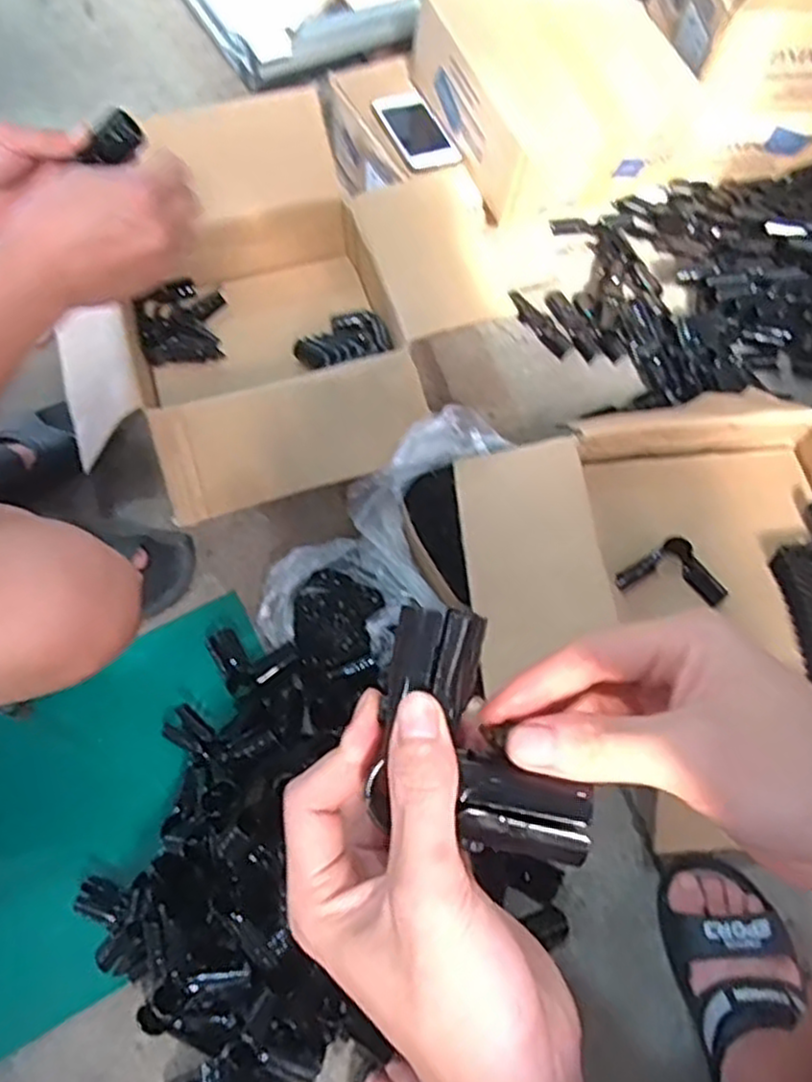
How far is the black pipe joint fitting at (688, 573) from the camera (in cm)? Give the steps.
Opposite edges: (615, 574), (728, 594)
Real size parallel to the image plane ≈ 12.1 cm
Size in the image = √((728 − 615)² + (594 − 574)²) = 115 px
Focal length ≈ 740 px
Depth = focal length × real size / size in the image = 740 × 12.1 / 115 = 77.9 cm
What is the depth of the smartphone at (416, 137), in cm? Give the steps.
Opposite edges: (391, 95), (439, 169)
Real size parallel to the image plane ≈ 12.6 cm
Size in the image = √((439 − 391)² + (169 − 95)²) = 88 px
Depth = focal length × real size / size in the image = 740 × 12.6 / 88 = 106.0 cm
